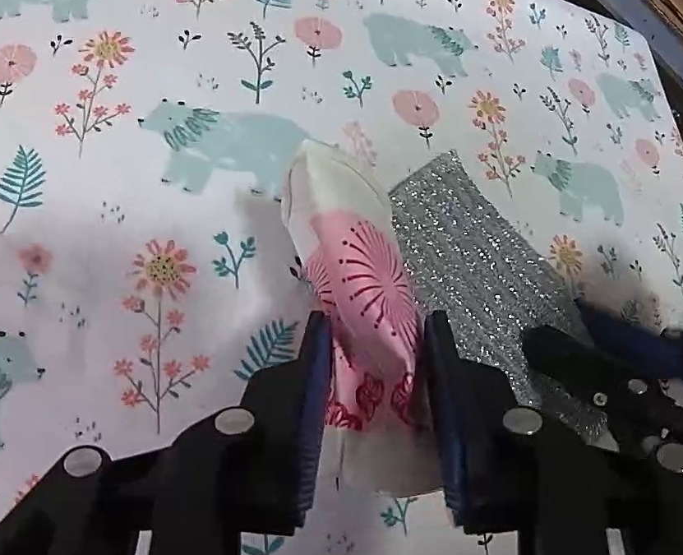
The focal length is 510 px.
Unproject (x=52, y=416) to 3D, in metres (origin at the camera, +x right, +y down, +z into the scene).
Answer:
(-0.085, 0.044, 0.129)

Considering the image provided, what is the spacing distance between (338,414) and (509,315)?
0.318 ft

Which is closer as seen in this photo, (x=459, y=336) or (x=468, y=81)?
(x=459, y=336)

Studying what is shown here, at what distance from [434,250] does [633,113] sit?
21.1cm

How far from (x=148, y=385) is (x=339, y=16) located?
186 mm

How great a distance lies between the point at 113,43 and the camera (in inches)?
6.87

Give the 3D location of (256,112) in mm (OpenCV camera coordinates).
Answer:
(-34, -63, 187)

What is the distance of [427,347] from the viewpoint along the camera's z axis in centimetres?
11.4

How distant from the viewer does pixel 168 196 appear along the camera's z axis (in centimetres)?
16.4

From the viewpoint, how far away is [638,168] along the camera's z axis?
0.268 meters

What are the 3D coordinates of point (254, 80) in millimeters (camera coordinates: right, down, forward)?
(-36, -78, 192)

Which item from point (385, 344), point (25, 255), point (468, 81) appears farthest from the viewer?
point (468, 81)

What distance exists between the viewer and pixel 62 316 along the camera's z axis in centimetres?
13.9

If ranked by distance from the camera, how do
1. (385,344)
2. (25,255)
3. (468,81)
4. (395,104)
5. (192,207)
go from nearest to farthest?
1. (385,344)
2. (25,255)
3. (192,207)
4. (395,104)
5. (468,81)

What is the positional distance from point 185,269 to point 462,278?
101mm

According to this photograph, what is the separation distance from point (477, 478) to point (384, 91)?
181mm

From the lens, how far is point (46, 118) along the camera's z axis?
156 mm

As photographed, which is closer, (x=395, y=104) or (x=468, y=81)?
(x=395, y=104)

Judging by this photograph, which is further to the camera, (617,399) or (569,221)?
(569,221)

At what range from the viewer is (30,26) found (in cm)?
16.3

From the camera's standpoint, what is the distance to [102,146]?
6.33 inches

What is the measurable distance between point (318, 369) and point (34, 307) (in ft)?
0.314

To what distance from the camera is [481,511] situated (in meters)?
0.071
